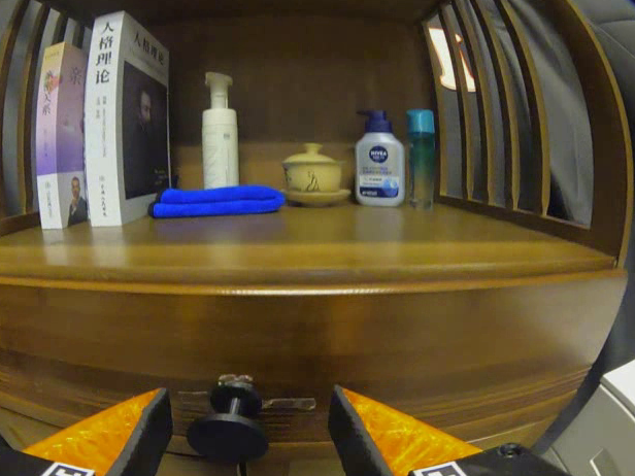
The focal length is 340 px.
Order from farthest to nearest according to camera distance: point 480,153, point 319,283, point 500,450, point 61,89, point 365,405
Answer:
point 480,153 > point 61,89 > point 319,283 > point 365,405 > point 500,450

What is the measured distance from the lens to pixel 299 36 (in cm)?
43.5

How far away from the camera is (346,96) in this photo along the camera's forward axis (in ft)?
1.508

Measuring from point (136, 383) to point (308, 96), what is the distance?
1.505 feet

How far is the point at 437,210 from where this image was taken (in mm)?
395

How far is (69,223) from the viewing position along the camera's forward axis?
274 mm

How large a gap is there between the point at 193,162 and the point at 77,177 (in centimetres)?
18.8

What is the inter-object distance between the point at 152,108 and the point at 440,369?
0.404 m

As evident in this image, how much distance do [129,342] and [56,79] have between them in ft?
1.008

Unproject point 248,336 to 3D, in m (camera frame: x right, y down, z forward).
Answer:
(-0.031, 0.053, 0.150)

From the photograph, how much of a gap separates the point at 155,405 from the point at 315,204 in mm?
308

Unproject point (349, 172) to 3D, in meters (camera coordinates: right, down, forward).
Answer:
(0.047, -0.105, 0.465)

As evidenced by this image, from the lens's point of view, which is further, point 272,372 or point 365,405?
point 272,372

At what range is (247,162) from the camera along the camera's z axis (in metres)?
0.464

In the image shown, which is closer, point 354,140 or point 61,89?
point 61,89

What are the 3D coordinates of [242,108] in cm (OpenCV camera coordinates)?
(-10.0, -21.7, 44.9)

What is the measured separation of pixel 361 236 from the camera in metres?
0.233

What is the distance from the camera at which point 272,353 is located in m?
0.153

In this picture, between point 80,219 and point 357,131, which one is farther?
point 357,131

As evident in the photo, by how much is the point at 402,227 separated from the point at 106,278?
0.221 m

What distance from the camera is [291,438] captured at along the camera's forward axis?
16.1 centimetres

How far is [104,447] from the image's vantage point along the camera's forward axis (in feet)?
0.233

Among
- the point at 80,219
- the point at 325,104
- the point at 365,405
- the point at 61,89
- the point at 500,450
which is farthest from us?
the point at 325,104
